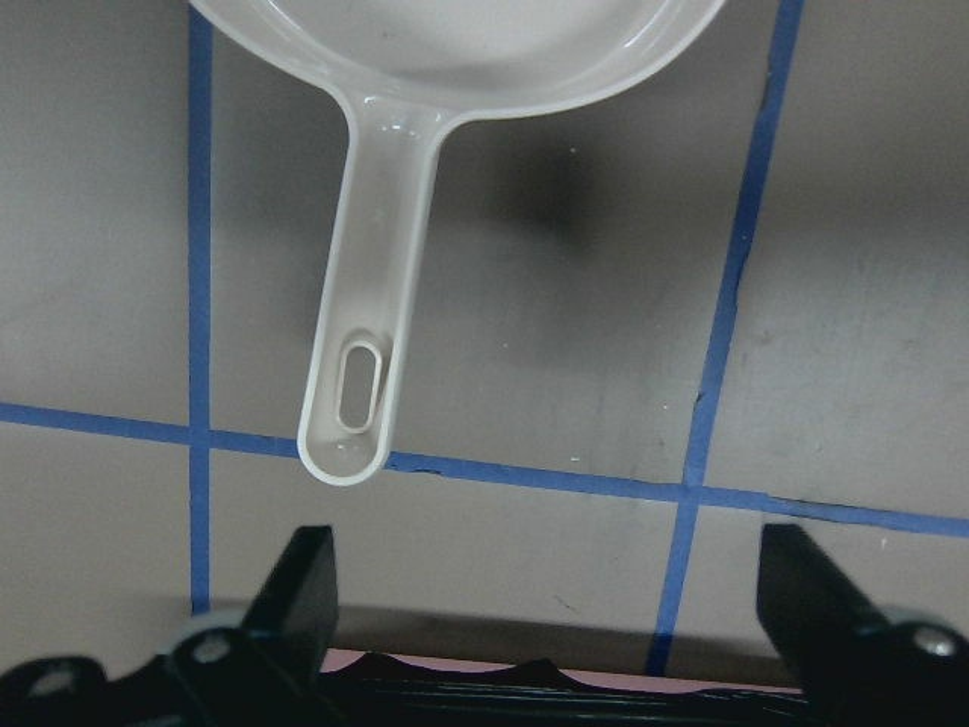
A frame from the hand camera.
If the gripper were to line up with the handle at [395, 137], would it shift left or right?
left
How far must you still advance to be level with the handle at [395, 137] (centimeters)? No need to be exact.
11 centimeters
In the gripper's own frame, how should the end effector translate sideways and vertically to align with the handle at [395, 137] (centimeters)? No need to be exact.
left by 5 centimeters, up by 10 centimeters
